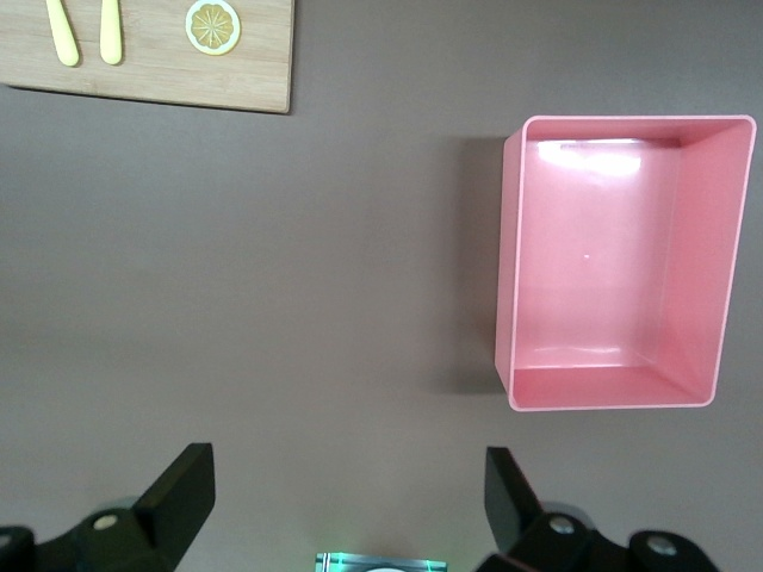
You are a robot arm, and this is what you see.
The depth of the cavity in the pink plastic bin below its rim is 3.8 in.
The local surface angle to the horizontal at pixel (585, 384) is 87 degrees.
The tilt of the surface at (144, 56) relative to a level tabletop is 1 degree.
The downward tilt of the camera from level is 78 degrees.
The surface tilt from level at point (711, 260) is 86 degrees.
